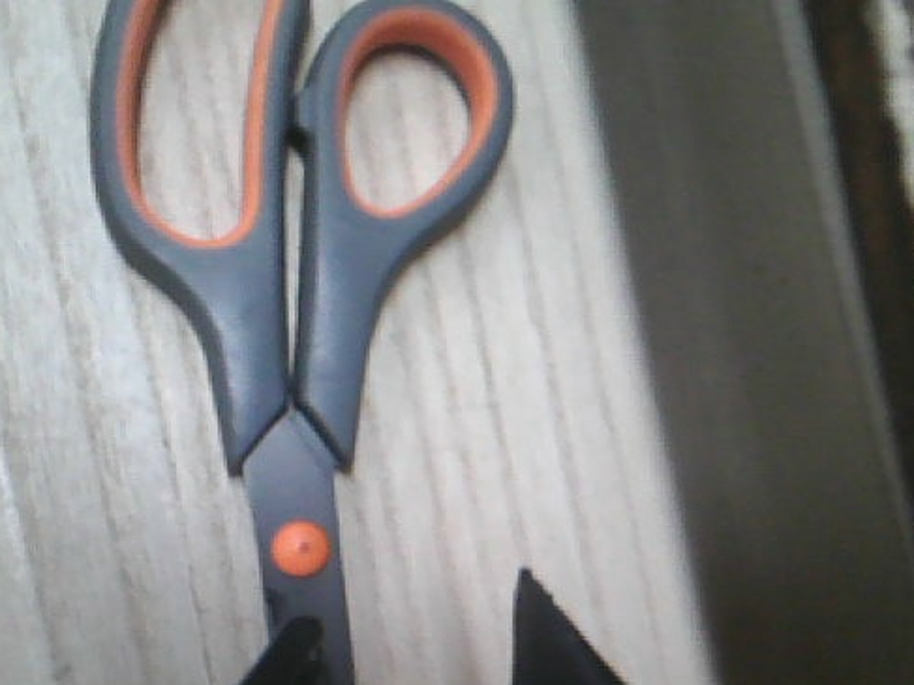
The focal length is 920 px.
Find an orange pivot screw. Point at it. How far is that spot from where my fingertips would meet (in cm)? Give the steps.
Where the fingertips would meet: at (434, 682), depth ≈ 11.7 cm
Orange pivot screw: at (301, 548), depth ≈ 16.2 cm
Ahead = object depth − fingertip depth = 16.2 − 11.7 = 4.5 cm
Right of the fingertips ≈ -2.2 cm
Down from the fingertips ≈ -1.1 cm
Straight-line distance = √(ahead² + right² + down²) = √(4.5² + (-2.2)² + (-1.1)²) = 5.1 cm
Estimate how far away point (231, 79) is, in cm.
17.5
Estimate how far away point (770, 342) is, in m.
0.208
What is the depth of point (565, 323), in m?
0.192
